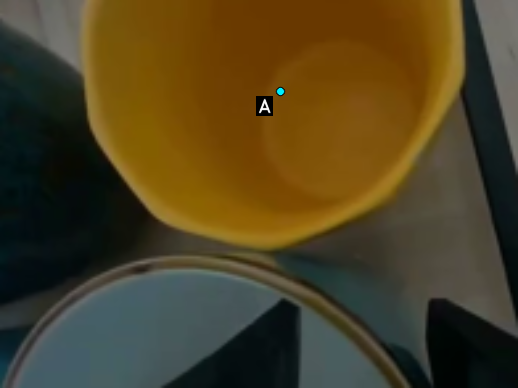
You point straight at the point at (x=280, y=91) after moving 1.2 inches left and 1.8 inches up.
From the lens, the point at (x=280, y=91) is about 7.7 inches away.
